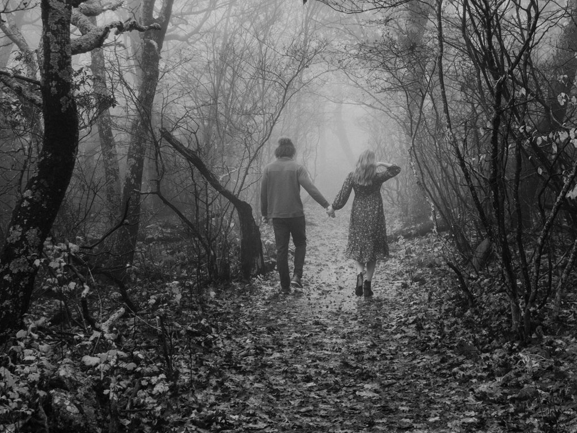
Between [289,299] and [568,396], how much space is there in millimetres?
5266

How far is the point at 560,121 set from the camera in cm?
738

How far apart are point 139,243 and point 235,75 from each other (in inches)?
168

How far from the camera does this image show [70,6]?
4.51 metres

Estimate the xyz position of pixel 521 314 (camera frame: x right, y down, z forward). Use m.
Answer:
(2.28, 0.96, 5.21)

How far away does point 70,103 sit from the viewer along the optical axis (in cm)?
440

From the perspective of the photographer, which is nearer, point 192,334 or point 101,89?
point 192,334

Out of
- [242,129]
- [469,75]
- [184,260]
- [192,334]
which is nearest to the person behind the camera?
[192,334]

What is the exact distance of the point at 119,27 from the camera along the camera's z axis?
5305mm

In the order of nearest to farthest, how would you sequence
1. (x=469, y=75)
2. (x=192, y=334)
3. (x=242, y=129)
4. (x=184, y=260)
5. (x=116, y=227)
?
(x=116, y=227) < (x=192, y=334) < (x=469, y=75) < (x=184, y=260) < (x=242, y=129)

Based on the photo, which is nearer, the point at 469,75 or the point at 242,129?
the point at 469,75

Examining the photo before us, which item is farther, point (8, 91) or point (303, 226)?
point (303, 226)

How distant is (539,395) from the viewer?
3948mm

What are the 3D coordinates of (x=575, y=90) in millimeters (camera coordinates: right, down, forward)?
(4542, -1986, 8260)

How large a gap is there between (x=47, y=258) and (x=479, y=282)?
204 inches

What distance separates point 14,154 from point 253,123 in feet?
24.2

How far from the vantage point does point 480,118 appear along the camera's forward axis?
9.46 m

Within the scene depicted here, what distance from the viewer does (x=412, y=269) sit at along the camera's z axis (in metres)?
10.1

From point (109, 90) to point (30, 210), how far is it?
630cm

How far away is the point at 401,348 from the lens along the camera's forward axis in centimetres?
602

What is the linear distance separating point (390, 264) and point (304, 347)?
5.78 m

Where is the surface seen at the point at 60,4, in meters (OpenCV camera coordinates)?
(-1.77, -1.66, 4.46)

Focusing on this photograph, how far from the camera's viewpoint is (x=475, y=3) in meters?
4.73
